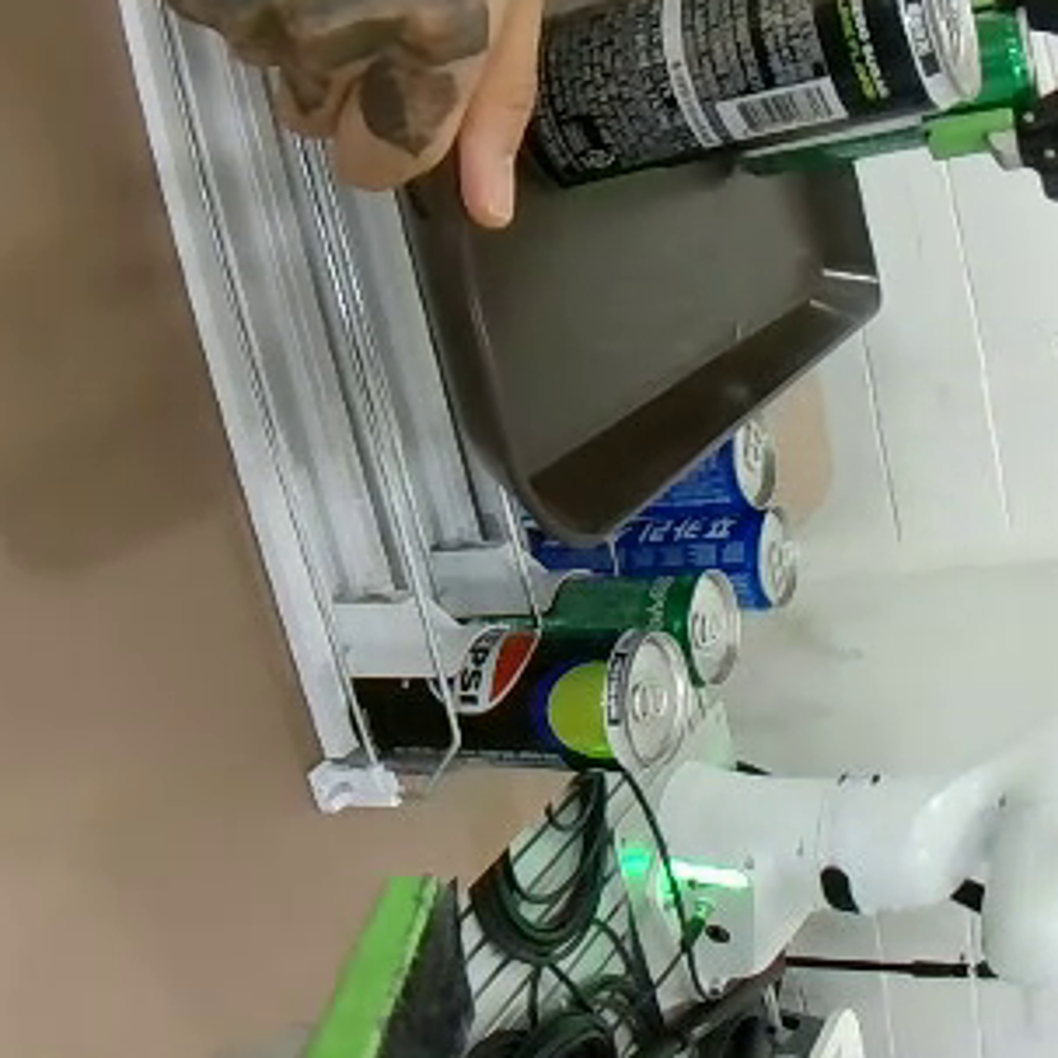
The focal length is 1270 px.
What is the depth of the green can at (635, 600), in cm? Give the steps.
Real size ≈ 7.8 cm
Endpoints: (570, 577), (737, 638)
Size in the image = √((737 - 570)² + (638 - 577)²) = 178 px
Depth = focal length × real size / size in the image = 1270 × 7.8 / 178 = 55.7 cm
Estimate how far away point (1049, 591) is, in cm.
195.1
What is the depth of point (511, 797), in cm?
64.5
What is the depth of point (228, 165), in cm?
48.8
